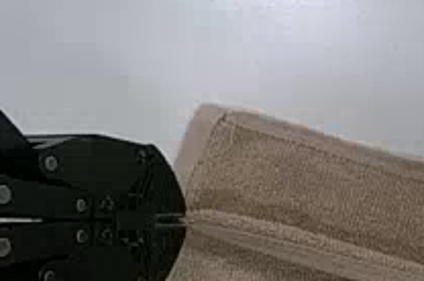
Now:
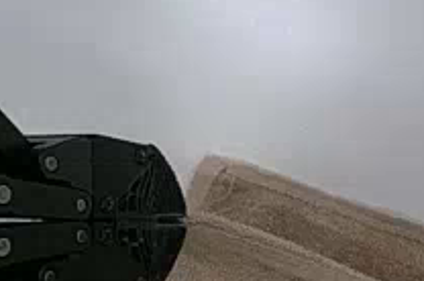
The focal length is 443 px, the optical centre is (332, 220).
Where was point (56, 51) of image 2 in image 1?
out of view
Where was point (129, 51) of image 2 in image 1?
out of view
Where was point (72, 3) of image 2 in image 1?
out of view
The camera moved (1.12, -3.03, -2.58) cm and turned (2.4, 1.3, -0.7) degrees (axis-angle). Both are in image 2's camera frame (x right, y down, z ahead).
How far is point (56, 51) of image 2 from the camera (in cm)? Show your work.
In image 1: out of view, so can't triangulate
Depth ≈ 29.0 cm
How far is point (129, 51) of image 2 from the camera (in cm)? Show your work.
In image 1: out of view, so can't triangulate
Depth ≈ 29.1 cm
